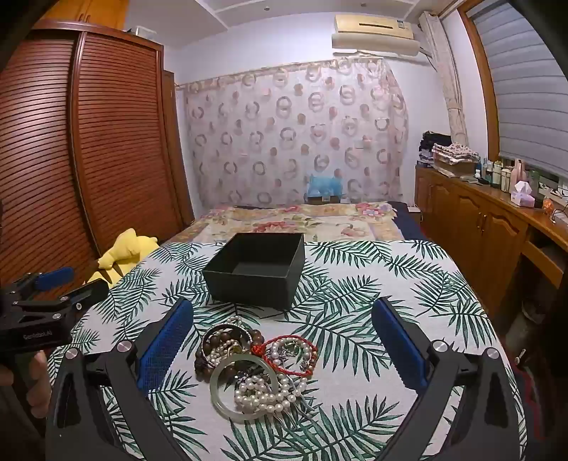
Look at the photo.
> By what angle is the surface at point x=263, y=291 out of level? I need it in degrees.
Approximately 90°
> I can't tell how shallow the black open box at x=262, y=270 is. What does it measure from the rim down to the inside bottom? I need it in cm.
Approximately 5.4 centimetres
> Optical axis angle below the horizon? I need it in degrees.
Approximately 24°
